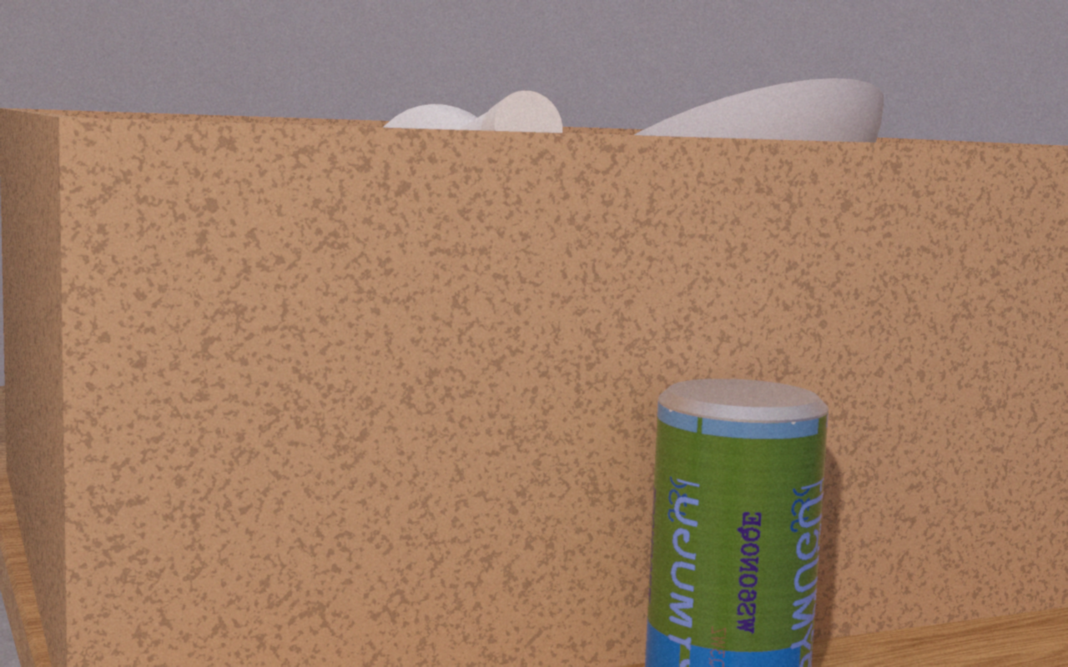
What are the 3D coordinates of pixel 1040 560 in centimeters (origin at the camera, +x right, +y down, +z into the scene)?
(24.1, 10.8, 67.9)

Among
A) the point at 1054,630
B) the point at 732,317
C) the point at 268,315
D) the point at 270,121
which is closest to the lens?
the point at 268,315

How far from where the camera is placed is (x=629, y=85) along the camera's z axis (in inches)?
127.94

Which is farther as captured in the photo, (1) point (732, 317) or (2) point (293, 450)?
(1) point (732, 317)

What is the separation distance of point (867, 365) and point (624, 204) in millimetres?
140

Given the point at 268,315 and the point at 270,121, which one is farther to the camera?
the point at 270,121

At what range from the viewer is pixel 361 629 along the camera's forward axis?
0.547m

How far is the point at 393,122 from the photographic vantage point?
0.682m

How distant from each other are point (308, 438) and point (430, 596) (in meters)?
0.083

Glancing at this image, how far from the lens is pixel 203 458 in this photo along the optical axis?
1.681 feet

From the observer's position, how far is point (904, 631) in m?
0.648

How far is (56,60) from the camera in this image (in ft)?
11.617

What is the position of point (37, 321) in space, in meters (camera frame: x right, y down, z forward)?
(-0.208, -0.005, 0.596)

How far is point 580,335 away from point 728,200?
84 millimetres

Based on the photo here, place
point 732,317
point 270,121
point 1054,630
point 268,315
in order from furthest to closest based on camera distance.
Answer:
point 270,121 → point 1054,630 → point 732,317 → point 268,315

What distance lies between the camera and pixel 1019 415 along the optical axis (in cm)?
66.0

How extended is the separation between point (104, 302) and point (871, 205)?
1.046 ft

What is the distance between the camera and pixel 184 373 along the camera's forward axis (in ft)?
1.658

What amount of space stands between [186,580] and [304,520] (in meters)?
0.048

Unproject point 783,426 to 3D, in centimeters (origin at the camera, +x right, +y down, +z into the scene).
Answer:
(9.2, 3.4, 52.7)

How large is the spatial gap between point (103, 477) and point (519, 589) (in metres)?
0.170

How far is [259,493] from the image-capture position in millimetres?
523
